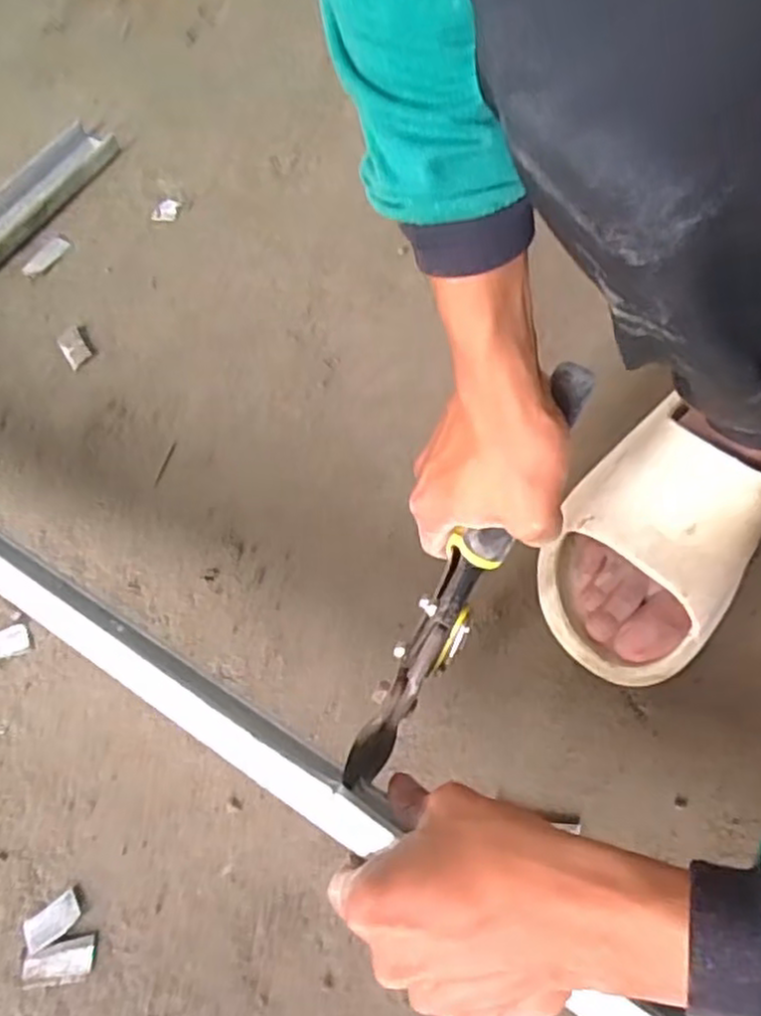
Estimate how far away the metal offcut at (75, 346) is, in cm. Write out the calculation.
Opposite edges: (66, 329), (86, 363)
Physical size ≈ 3.2 cm
Size in the image = √((86 − 66)² + (363 − 329)²) = 39 px
Focal length ≈ 730 px
Distance = focal length × physical size ÷ size in the image = 730 × 3.2 ÷ 39 = 59.9 cm
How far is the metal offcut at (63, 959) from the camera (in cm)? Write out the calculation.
Opposite edges: (21, 974), (95, 954)
Physical size ≈ 4.3 cm
Size in the image = √((95 − 21)² + (974 − 954)²) = 77 px
Distance = focal length × physical size ÷ size in the image = 730 × 4.3 ÷ 77 = 40.8 cm
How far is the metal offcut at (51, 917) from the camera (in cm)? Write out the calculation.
Opposite edges: (24, 943), (79, 902)
Physical size ≈ 3.8 cm
Size in the image = √((79 − 24)² + (943 − 902)²) = 69 px
Distance = focal length × physical size ÷ size in the image = 730 × 3.8 ÷ 69 = 40.2 cm
